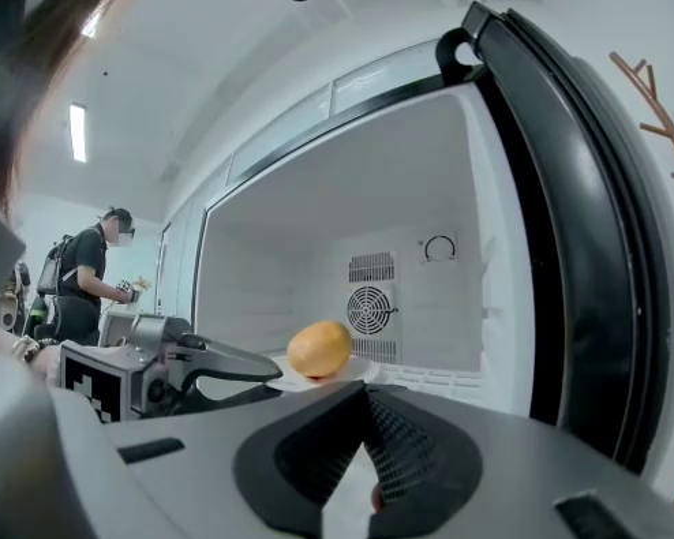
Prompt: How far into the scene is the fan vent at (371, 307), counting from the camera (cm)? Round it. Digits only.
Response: 33

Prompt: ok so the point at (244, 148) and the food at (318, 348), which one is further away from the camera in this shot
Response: point at (244, 148)

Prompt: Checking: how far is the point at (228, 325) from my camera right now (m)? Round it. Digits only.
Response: 0.31

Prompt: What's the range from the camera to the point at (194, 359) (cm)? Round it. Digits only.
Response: 16

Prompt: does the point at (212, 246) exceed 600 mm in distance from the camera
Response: No

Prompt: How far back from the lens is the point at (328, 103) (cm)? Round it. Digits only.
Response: 98

